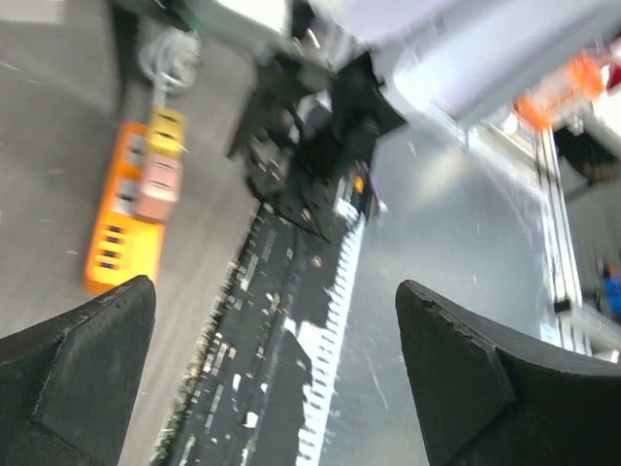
The left/right displacement of the orange socket strip located at column 125, row 245 relative to the tool tip is 12.0 cm left.
